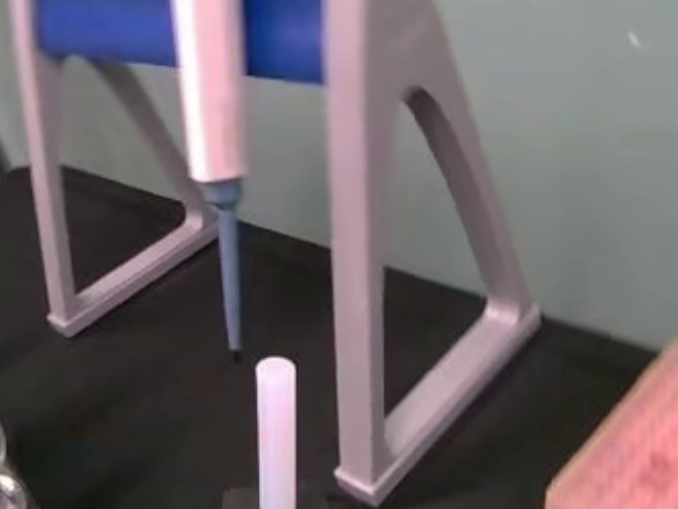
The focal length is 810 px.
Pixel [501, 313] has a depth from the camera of 49.3 centimeters.
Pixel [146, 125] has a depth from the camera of 59.9 centimeters.
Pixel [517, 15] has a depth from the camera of 72.6 centimeters.
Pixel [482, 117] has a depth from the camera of 81.6 centimeters.
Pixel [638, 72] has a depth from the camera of 69.0 centimeters.
